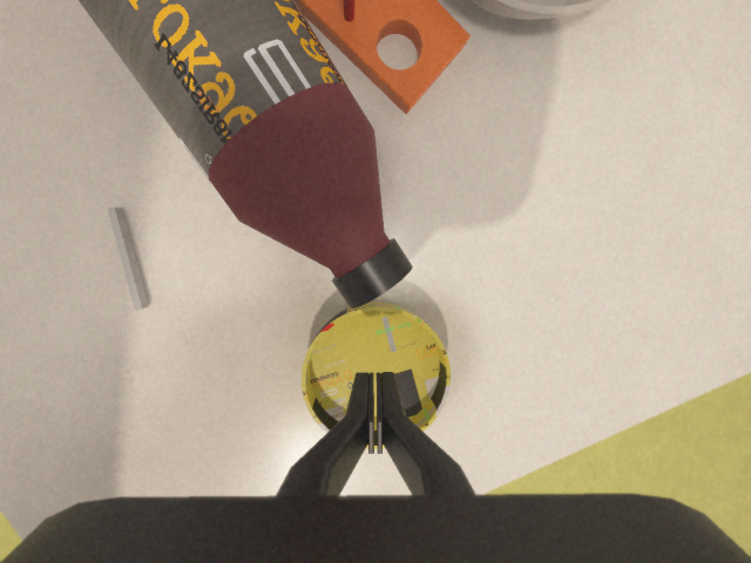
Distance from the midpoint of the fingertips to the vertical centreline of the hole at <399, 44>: 138 mm
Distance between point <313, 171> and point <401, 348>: 99 mm
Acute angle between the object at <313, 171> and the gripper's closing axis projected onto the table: 57 degrees
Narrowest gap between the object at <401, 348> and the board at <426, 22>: 87 mm
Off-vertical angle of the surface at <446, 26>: 90 degrees
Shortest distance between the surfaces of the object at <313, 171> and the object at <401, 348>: 8 mm
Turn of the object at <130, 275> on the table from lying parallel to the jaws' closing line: 81 degrees
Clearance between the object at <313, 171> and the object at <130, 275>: 51 mm
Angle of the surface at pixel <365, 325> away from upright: 90 degrees
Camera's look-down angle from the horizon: 81 degrees
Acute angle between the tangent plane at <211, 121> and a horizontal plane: 28 degrees
